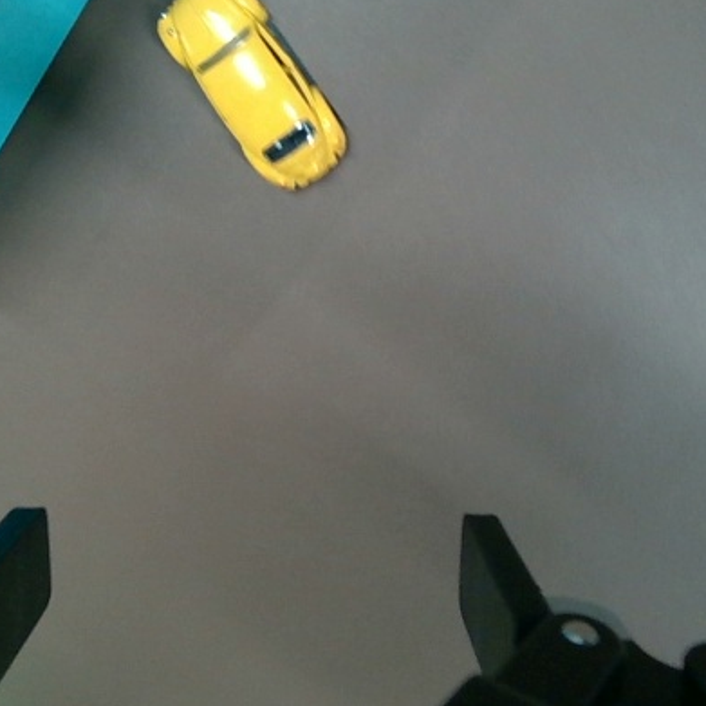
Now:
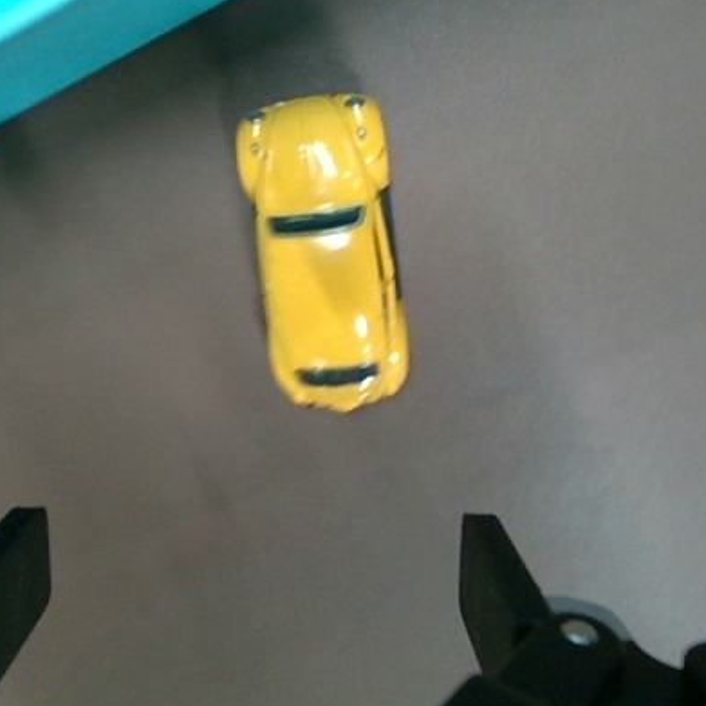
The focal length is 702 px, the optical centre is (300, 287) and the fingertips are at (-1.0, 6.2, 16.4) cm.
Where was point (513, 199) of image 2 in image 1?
out of view
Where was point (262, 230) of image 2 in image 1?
[197, 77]
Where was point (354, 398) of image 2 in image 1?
[313, 158]
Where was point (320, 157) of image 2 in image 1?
[211, 15]
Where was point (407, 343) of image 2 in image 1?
[332, 113]
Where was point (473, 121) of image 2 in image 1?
out of view
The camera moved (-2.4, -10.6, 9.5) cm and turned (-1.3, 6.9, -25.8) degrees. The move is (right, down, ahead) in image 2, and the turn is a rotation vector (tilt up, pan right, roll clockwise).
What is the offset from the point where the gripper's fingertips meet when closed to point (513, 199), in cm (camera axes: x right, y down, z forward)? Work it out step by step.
In image 1: out of view, so can't triangulate
Depth by eye ≈ 23.6 cm
Right of the camera = (x − centre x) × depth ÷ focal length = (513 − 300) × 23.6 ÷ 702 = 7.2 cm
Down from the camera = (y − centre y) × depth ÷ focal length = (199 − 287) × 23.6 ÷ 702 = -3.0 cm
Offset = (right, down, depth) − fingertips = (7.2, -3.0, 23.6) − (-1.0, 6.2, 16.4) = (8.2, -9.2, 7.2) cm
Between the fingers? no
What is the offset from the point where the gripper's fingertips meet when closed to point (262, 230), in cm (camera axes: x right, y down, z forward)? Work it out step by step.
In image 1: (197, 77)
Lens distortion: small
Without the rotation = (197, 77) rotated by (1.3, -6.9, 25.8) degrees = (220, 13)
Parallax in y = 13 − 230 = -217 px
Pixels from centre = 13 − 287 = -274 px
Depth = (focal length × move down − pixels from centre × move ahead) ÷ parallax = (702 × (-10.6) − (-274) × 9.5) ÷ (-217) = (-7441.2 − (-2603)) ÷ (-217) = -4838.2 ÷ (-217) = 22.3 cm
Right of the camera = (x − centre x) × depth ÷ focal length = (262 − 300) × 22.3 ÷ 702 = -1.2 cm
Down from the camera = (y − centre y) × depth ÷ focal length = (230 − 287) × 22.3 ÷ 702 = -1.8 cm
Offset = (right, down, depth) − fingertips = (-1.2, -1.8, 22.3) − (-1.0, 6.2, 16.4) = (-0.2, -8.0, 5.9) cm
Between the fingers? no
